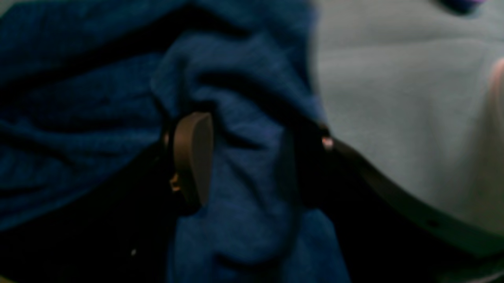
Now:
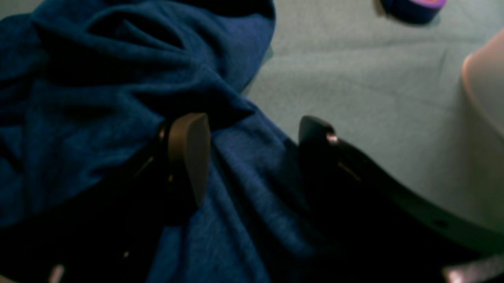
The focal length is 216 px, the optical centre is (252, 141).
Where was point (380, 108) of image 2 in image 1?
[404, 120]
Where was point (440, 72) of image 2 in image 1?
[474, 77]
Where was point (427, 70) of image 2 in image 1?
[461, 74]
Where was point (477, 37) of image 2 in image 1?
out of view
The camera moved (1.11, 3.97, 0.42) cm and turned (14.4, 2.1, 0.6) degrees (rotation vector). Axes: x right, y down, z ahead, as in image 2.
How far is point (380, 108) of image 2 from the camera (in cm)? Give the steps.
Same point in image 1: (404, 120)
Lens distortion: small
With the camera's turn undone = (404, 120) rotated by (-14.4, -2.1, -0.6) degrees = (393, 173)
Shift in y = 173 - 108 = 65 px
Pixels from centre = 173 - 141 = 32 px
Depth = (focal length * move down - pixels from centre * move ahead) / shift = (216 * 3.97 - 32 * 0.42) / 65 = (857.52 - 13.44) / 65 = 844.08 / 65 = 13.0 cm
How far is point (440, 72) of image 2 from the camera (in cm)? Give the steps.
Same point in image 1: (474, 77)
Lens distortion: small
With the camera's turn undone = (474, 77) rotated by (-14.4, -2.1, -0.6) degrees = (450, 132)
Shift in y = 132 - 72 = 60 px
Pixels from centre = 132 - 141 = -9 px
Depth = (focal length * move down - pixels from centre * move ahead) / shift = (216 * 3.97 - (-9) * 0.42) / 60 = (857.52 - (-3.78)) / 60 = 861.3 / 60 = 14.4 cm
